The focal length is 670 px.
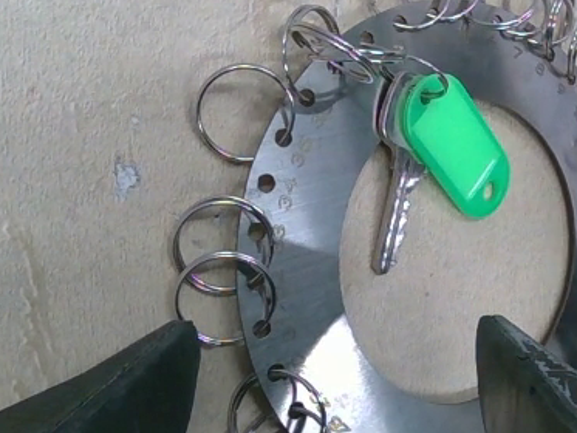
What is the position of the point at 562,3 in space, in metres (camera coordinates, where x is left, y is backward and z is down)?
(-0.086, -0.200, -0.067)

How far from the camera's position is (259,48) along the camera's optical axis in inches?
6.33

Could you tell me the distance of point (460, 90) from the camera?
0.17m

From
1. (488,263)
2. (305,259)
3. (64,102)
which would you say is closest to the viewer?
(64,102)

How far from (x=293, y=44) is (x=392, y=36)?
2.9 centimetres

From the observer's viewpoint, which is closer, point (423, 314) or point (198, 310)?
point (198, 310)

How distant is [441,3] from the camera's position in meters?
0.18

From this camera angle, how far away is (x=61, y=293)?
0.475 feet

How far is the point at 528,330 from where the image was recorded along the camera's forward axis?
0.20 m

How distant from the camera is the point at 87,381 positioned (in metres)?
0.11

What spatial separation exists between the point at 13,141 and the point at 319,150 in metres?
0.07

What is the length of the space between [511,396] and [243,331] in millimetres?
69

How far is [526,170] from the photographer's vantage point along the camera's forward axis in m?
0.20

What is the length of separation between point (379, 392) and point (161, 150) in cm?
8.3

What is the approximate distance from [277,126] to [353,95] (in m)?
0.02

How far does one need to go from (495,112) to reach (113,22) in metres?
0.11

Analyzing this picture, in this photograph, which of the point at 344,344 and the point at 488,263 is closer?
the point at 344,344

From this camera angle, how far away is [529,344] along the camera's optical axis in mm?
119

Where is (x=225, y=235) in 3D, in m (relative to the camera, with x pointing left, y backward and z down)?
(0.014, -0.159, 0.005)

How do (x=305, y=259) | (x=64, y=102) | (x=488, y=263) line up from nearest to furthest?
(x=64, y=102) → (x=305, y=259) → (x=488, y=263)

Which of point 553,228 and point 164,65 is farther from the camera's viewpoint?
point 553,228

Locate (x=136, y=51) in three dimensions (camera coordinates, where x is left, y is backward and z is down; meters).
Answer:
(0.032, -0.150, -0.036)

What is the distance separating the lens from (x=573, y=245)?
0.21 m
